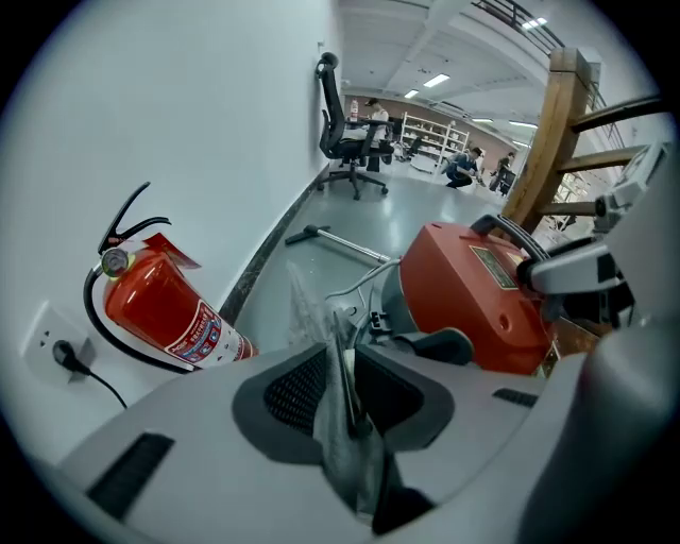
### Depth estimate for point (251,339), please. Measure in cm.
45.4 cm

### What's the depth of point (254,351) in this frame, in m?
0.397 m

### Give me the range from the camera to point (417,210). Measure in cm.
126.7 cm

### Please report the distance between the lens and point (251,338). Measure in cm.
45.6 cm

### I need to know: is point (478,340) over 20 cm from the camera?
No

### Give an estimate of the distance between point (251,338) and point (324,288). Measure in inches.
12.5 in

